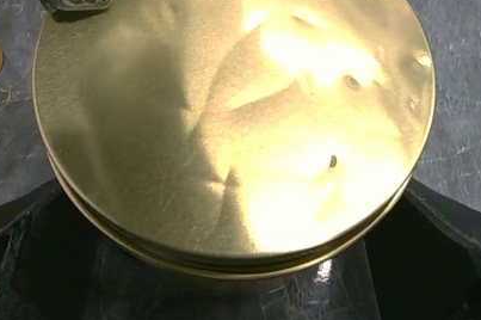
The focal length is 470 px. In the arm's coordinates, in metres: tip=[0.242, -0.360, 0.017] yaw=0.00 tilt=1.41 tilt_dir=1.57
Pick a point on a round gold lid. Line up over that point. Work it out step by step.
Round gold lid: pixel (240, 112)
Spot straight below the gripper: (233, 166)
Gap right in the image: about 0.003 m
Gap up in the image: about -0.015 m, after correcting for the viewing angle (in raw pixels, the point is above the landing spot)
Image right, in the arm's axes = (cos(yaw), sin(yaw)) = (cos(0.00), sin(0.00)) = (1.000, 0.000)
Image up, in the arm's axes = (-sin(yaw), cos(yaw)) = (0.000, 1.000)
Move = gap right * image right + gap up * image up = 0.003 * (1.000, 0.000) + (-0.015) * (0.000, 1.000) = (0.003, -0.015) m
Goal = tip + move = (0.242, -0.360) + (0.003, -0.015) = (0.245, -0.375) m
Length of the move = sqrt(0.003^2 + (-0.015)^2) = 0.015 m
Lined up before moving (within 0.02 m)? 0.015 < 0.02, so yes
